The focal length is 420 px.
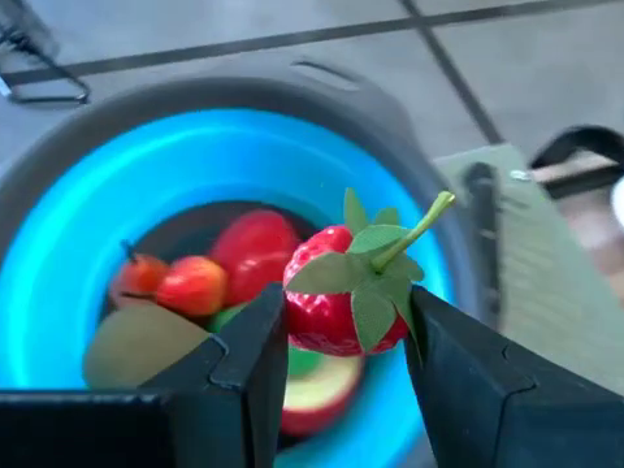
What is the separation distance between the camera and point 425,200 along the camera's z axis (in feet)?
0.630

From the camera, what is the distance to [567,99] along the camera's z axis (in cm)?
192.5

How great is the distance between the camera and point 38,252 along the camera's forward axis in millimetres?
170

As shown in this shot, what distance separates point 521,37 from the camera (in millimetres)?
2106

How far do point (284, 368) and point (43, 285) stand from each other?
0.430 feet

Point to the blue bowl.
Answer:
(57, 247)

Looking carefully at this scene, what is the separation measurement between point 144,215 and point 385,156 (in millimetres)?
126

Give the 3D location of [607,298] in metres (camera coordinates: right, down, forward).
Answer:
(0.186, 0.041, 0.265)

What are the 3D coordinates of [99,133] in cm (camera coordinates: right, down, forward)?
(-9.4, -4.5, 18.4)

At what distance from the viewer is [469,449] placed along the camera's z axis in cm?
7.0

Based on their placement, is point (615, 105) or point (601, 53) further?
point (601, 53)

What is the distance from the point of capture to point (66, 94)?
1521 mm

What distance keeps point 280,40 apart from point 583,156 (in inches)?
63.98

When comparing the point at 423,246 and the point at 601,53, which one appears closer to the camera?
the point at 423,246

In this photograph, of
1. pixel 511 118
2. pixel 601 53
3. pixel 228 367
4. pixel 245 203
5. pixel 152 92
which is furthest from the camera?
pixel 601 53

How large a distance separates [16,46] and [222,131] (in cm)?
149.2

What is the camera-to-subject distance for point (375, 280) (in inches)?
3.78

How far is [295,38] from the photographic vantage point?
1.895 m

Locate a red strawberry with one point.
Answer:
[329, 312]
